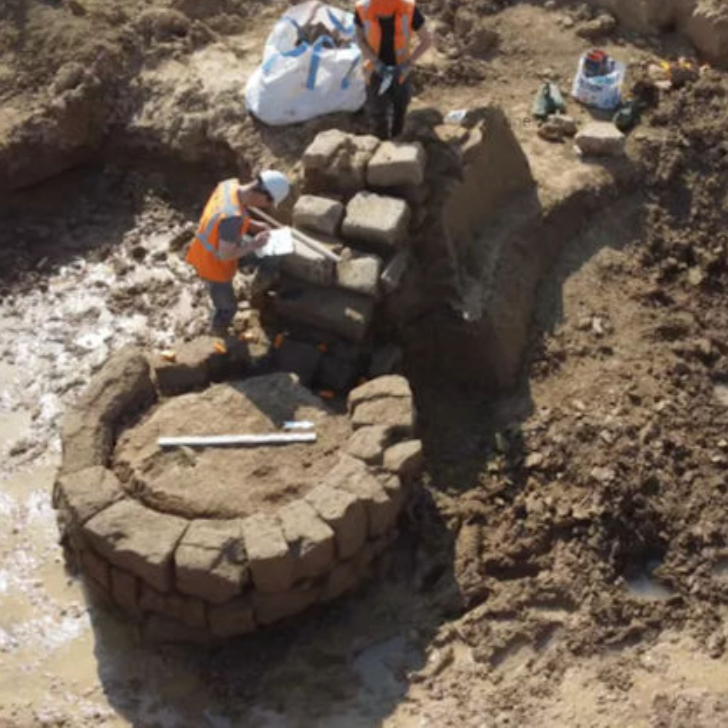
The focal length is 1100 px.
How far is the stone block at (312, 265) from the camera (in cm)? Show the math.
Opposite edges: (287, 255), (333, 283)
Real size ~ 33.7 cm
Size in the image = sqrt((333 - 287)**2 + (283 - 255)**2) = 54 px
Depth = focal length * real size / size in the image = 1100 * 33.7 / 54 = 686.5 cm
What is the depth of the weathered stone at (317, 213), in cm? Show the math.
Opposite edges: (292, 207), (342, 219)
Real size ~ 33.6 cm
Size in the image = sqrt((342 - 292)**2 + (219 - 207)**2) = 51 px
Depth = focal length * real size / size in the image = 1100 * 33.6 / 51 = 724.7 cm
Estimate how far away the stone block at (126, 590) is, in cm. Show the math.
Opposite edges: (124, 570), (125, 611)
Real size ~ 21.9 cm
Size in the image = sqrt((125 - 124)**2 + (611 - 570)**2) = 41 px
Depth = focal length * real size / size in the image = 1100 * 21.9 / 41 = 587.6 cm
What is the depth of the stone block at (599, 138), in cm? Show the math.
Opposite edges: (573, 138), (625, 138)
Real size ~ 39.5 cm
Size in the image = 625 - 573 = 52 px
Depth = focal length * real size / size in the image = 1100 * 39.5 / 52 = 835.6 cm
